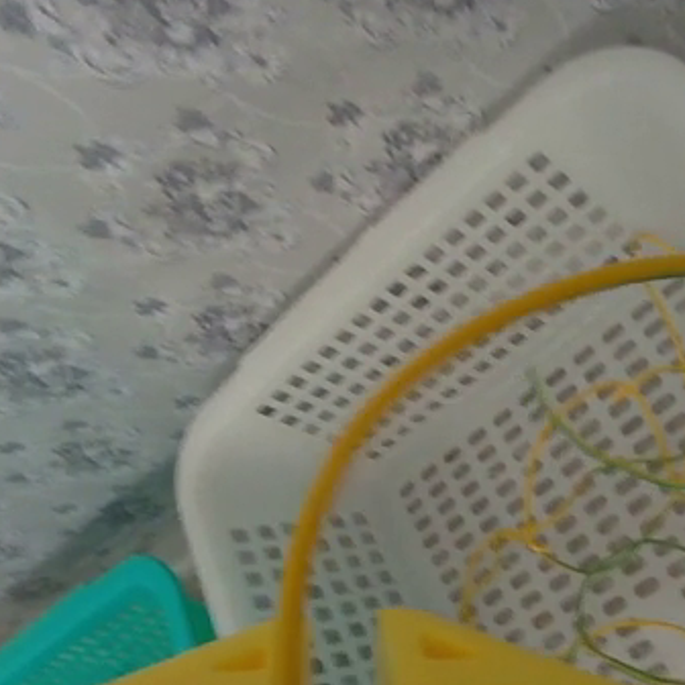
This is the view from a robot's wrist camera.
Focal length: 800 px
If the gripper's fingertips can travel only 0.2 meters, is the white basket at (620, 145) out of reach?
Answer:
Yes
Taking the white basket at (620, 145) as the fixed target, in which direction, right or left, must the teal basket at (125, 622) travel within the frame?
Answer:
Right
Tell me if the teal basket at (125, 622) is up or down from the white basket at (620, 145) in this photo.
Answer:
Down
